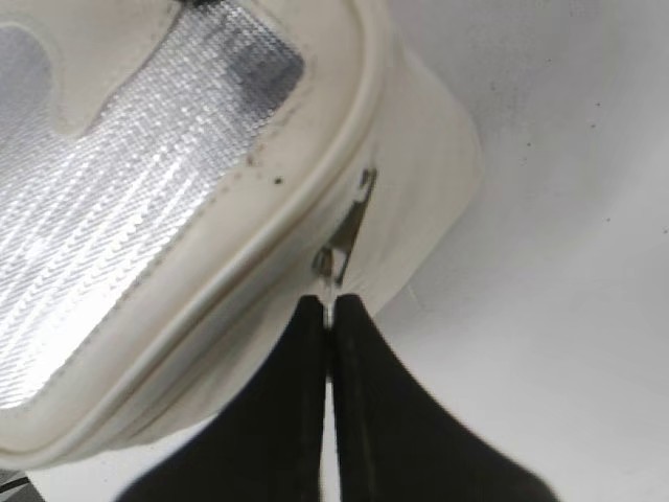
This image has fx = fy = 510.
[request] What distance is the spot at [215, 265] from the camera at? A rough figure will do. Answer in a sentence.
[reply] Relative to the camera, the spot at [215, 265] sits at a depth of 91 millimetres.
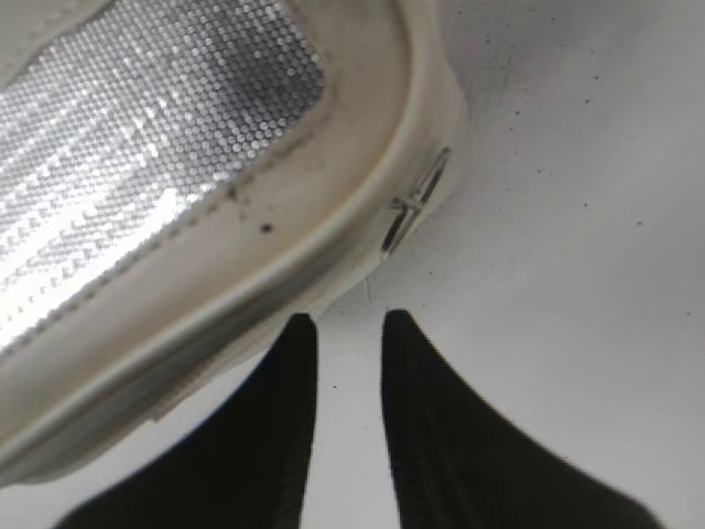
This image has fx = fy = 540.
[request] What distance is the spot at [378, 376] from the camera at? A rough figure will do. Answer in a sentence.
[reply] Relative to the camera, the spot at [378, 376] sits at a depth of 214 millimetres.
